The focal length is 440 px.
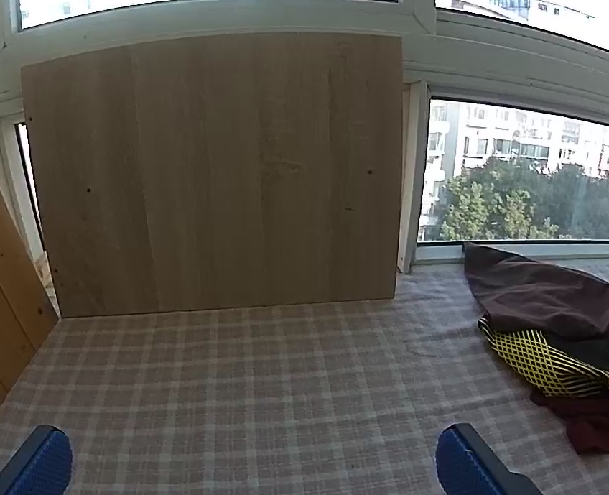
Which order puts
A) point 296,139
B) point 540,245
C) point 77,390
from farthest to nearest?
point 540,245 > point 296,139 > point 77,390

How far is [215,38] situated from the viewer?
545 mm

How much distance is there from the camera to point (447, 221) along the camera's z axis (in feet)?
2.696

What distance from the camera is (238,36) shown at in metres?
0.549

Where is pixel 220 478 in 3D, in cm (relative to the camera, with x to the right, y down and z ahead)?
(-8.1, 23.3, 39.7)

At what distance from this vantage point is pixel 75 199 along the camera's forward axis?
0.583 m

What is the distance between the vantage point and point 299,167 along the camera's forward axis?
0.619 m

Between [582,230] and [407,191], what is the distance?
0.499 meters

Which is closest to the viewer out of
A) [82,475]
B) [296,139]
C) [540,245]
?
[82,475]

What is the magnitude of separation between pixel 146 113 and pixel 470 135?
21.53 inches

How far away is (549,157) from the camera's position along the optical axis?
31.04 inches

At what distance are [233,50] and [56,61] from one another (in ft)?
0.828

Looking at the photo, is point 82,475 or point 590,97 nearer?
point 82,475

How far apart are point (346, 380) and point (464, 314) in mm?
250

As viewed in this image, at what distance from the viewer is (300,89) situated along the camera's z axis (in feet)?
1.917

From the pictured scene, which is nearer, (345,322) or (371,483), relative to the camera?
(371,483)

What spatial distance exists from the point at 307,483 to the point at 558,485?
28.6cm

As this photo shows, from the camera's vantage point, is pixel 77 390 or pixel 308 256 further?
pixel 308 256

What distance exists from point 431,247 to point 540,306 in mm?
270

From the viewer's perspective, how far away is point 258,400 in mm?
502

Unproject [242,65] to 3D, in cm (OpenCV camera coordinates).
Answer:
(-7.8, -24.9, 56.3)

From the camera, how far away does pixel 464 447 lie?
94mm

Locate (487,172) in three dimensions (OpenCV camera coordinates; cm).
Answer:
(35.1, -14.9, 78.7)
